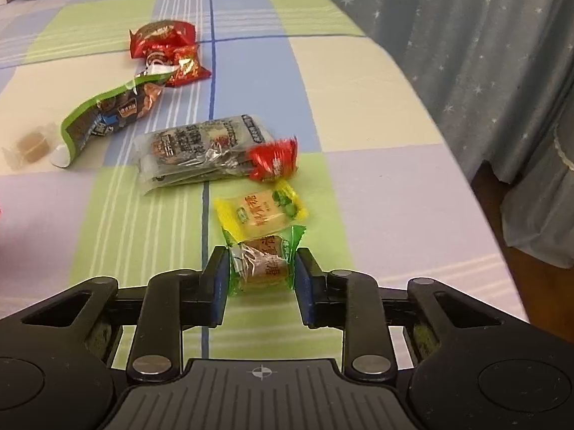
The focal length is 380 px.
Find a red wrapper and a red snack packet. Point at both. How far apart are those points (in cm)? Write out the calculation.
Red wrapper: at (166, 32), depth: about 32.7 cm
Red snack packet: at (271, 158), depth: about 20.2 cm
Gap across the image: about 15.4 cm
Depth gap = 32.7 - 20.2 = 12.5 cm
Distance = sqrt(gap across the image^2 + depth gap^2) = sqrt(15.4^2 + 12.5^2) = 19.8 cm
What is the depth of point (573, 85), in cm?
85.4
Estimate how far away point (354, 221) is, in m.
0.207
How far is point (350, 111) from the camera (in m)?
0.282
